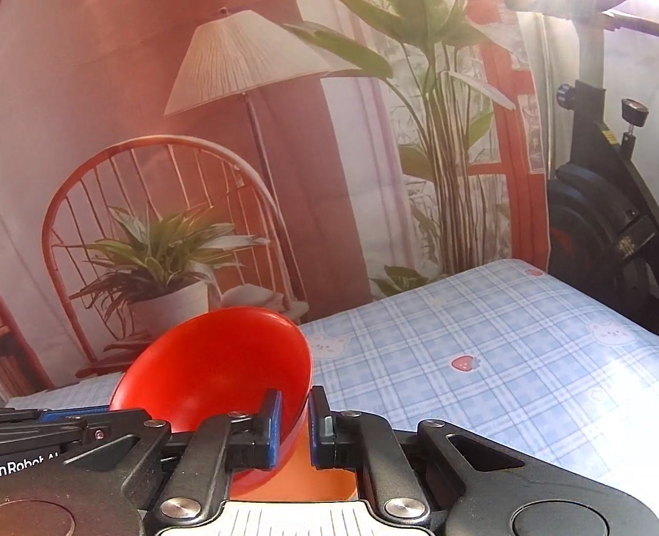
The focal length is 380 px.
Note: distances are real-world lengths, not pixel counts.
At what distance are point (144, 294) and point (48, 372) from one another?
0.296 metres

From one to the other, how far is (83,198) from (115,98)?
0.164 m

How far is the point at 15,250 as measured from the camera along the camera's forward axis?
1.628 ft

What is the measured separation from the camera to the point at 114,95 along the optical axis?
45.4 cm

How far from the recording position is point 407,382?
378 millimetres

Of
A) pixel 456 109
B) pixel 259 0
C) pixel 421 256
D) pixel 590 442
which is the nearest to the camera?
pixel 590 442

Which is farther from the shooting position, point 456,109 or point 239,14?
point 456,109

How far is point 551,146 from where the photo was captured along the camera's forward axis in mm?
690

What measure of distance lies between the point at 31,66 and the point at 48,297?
407 mm

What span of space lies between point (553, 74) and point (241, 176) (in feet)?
2.229

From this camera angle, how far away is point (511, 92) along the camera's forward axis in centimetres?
56.9

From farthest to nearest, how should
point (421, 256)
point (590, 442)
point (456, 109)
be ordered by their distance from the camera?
point (421, 256), point (456, 109), point (590, 442)

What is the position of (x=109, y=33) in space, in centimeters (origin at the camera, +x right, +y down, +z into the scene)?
(-30.7, -35.7, 41.4)

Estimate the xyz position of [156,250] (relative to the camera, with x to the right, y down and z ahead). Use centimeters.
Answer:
(-27.1, -3.2, 55.9)

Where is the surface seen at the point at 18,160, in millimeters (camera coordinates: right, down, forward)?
(-490, -191, 445)

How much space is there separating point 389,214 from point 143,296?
0.429 m

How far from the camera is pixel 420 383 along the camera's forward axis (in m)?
0.372

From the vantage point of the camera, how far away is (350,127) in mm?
552

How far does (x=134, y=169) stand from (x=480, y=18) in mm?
615

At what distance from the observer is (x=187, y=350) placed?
18.6 cm

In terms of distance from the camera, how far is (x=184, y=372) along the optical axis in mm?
185

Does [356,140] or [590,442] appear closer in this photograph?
[590,442]
